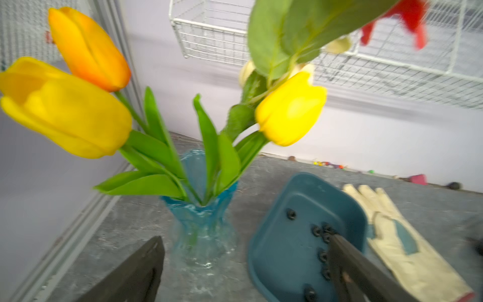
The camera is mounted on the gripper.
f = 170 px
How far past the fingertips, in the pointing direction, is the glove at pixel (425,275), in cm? about 12.1 cm
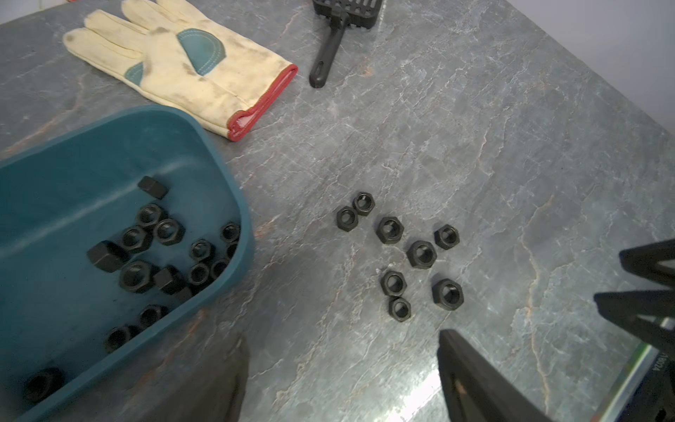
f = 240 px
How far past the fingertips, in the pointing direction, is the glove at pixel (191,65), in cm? about 25.6 cm
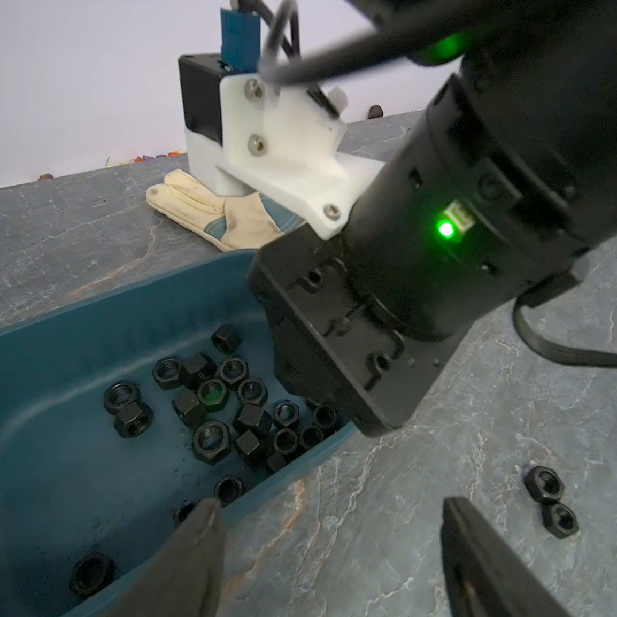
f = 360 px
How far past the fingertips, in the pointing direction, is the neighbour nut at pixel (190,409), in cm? about 12.7 cm
